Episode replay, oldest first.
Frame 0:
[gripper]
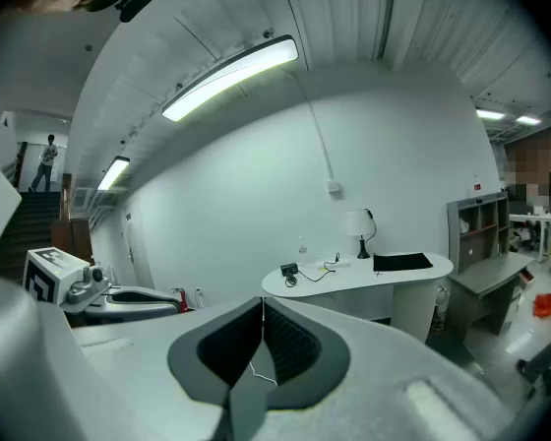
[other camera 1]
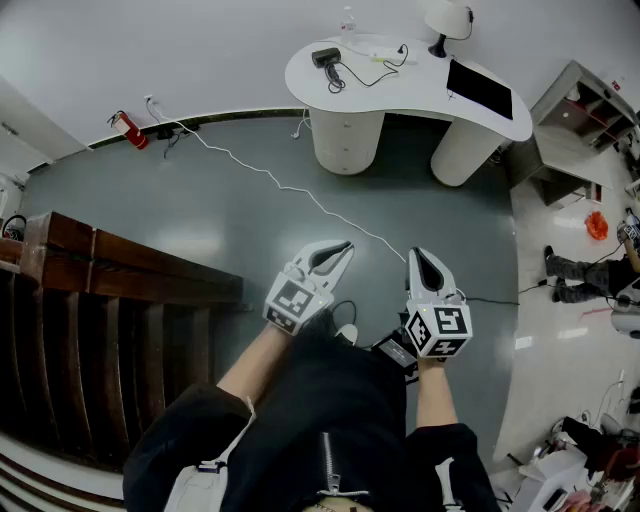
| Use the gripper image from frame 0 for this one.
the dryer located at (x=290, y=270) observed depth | 99 cm |
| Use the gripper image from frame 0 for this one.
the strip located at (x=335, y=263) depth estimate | 98 cm |
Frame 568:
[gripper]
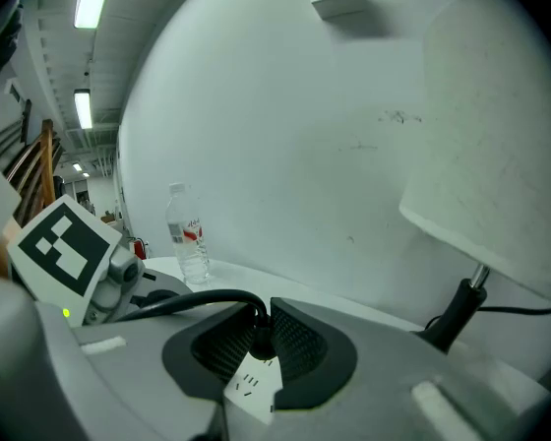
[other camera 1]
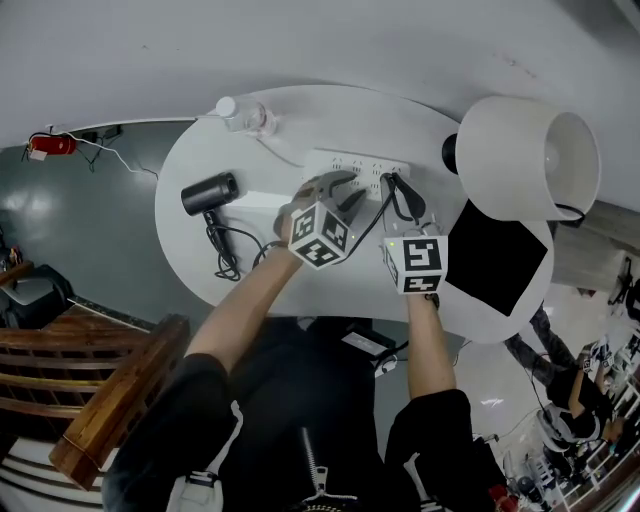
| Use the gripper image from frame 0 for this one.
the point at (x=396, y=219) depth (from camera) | 104 cm |
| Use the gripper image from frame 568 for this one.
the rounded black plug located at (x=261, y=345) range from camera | 10 cm |
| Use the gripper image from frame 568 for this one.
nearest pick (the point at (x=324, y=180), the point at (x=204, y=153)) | the point at (x=324, y=180) |
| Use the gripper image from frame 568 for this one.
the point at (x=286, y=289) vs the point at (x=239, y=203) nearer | the point at (x=286, y=289) |
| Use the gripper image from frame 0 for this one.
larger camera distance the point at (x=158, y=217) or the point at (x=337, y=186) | the point at (x=158, y=217) |
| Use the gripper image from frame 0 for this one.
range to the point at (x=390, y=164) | 103 cm |
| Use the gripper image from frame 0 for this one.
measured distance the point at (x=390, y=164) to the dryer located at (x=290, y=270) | 115 cm |
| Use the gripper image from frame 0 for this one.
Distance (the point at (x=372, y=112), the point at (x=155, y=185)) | 284 cm |
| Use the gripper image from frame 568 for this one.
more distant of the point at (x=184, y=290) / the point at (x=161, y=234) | the point at (x=161, y=234) |
